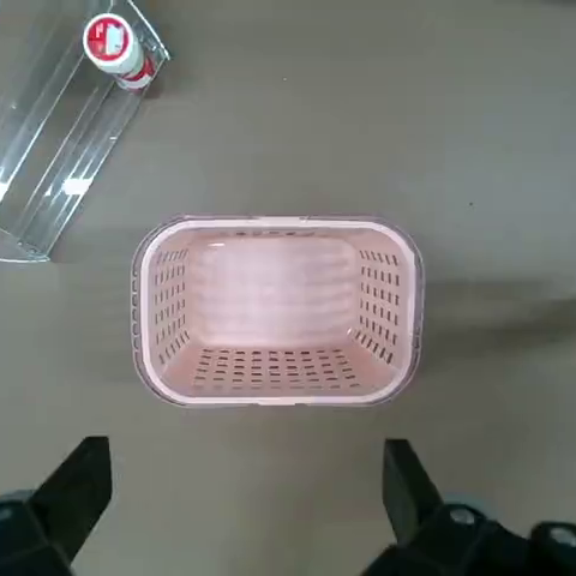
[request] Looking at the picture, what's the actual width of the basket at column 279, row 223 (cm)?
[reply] 19.8 centimeters, roughly.
